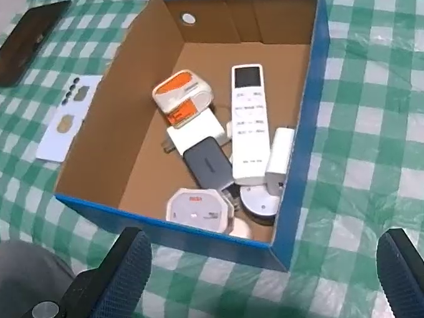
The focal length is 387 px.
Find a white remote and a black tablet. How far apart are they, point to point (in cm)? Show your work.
White remote: at (250, 122), depth ≈ 42.8 cm
Black tablet: at (25, 44), depth ≈ 68.9 cm
Gap across the image ≈ 52.3 cm
Depth gap = 68.9 − 42.8 = 26.1 cm
Distance = √(gap across the image² + depth gap²) = √(52.3² + 26.1²) = 58.5 cm
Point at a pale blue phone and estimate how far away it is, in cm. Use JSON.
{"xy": [66, 122], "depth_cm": 53.5}
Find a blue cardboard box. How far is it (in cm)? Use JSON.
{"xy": [169, 228], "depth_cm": 30.7}
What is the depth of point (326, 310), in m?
0.339
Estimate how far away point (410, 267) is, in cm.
9.8
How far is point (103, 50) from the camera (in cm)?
60.0
